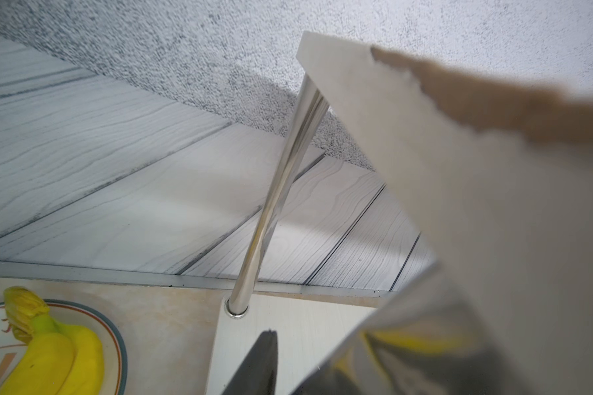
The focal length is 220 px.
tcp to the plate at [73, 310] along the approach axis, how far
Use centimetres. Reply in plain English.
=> The gripper's remaining advance to be level with the plate at [73, 310] is 11.1 cm.
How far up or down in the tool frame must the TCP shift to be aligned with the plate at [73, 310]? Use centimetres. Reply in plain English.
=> In the gripper's frame, the vertical correction needed to align with the plate at [73, 310] is 11.8 cm down.
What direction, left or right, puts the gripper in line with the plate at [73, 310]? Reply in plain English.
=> Measured against the claw, the plate at [73, 310] lies left.
